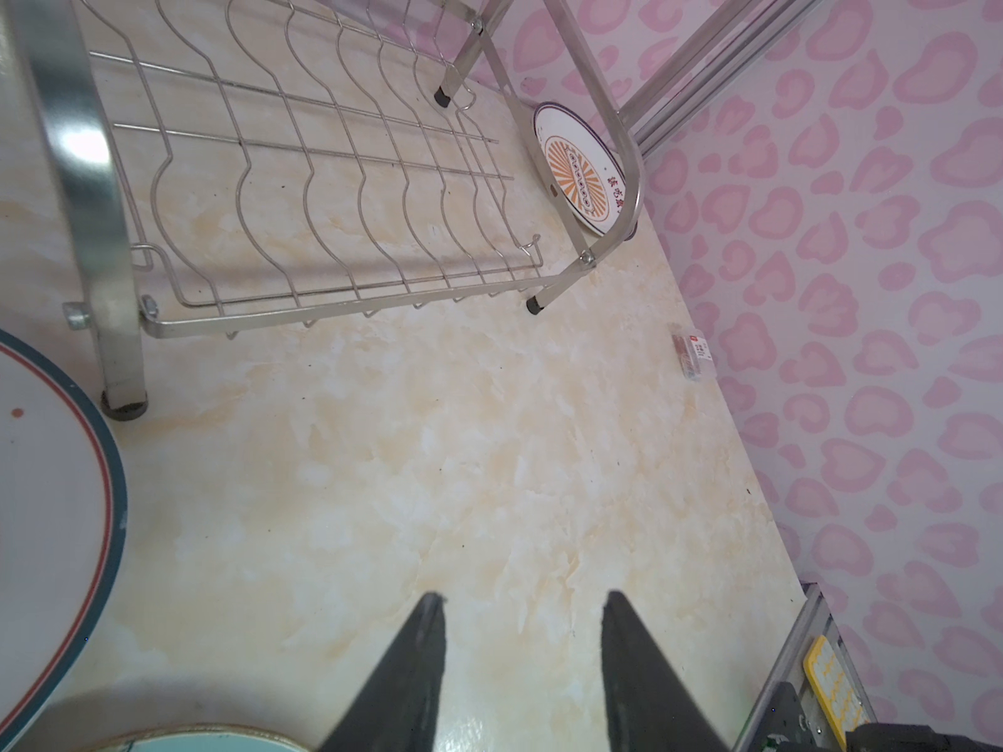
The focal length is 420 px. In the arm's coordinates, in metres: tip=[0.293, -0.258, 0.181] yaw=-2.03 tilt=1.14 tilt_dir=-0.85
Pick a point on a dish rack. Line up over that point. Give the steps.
Dish rack: pixel (283, 173)
Spot straight below the gripper: (294, 633)
Gap right in the image ≈ -0.074 m
Gap up in the image ≈ 0.259 m
Image right, in the arm's axes = (cos(yaw), sin(yaw)) = (cos(-2.03), sin(-2.03)) = (-0.443, -0.896)
Image up, in the arm's axes = (-sin(yaw), cos(yaw)) = (0.896, -0.443)
Move = gap right · image right + gap up · image up = -0.074 · (-0.443, -0.896) + 0.259 · (0.896, -0.443) = (0.265, -0.048) m
Target = tip + move = (0.293, -0.258) + (0.265, -0.048) = (0.558, -0.306) m
Length of the move = √(0.265² + (-0.048)²) = 0.269 m
Lined up before the move (within 0.02 m)? 0.269 ≥ 0.02, so no
